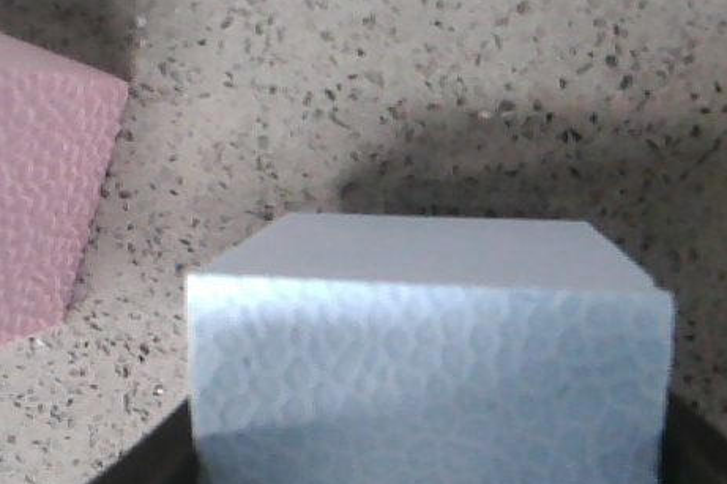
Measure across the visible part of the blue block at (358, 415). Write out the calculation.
Actual size ≈ 5.7 cm
Edges: (193, 415), (663, 415)
Size in pixels = 663 - 193 = 470 px
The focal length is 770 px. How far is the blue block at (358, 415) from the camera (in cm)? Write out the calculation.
Depth = focal length * actual size / size in pixels = 770 * 5.7 / 470 = 9.3 cm
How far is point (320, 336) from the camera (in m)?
0.10
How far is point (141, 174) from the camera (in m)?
0.18
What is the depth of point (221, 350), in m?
0.10
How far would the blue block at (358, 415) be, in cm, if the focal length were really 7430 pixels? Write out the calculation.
Depth = focal length * actual size / size in pixels = 7430 * 5.7 / 470 = 90.1 cm
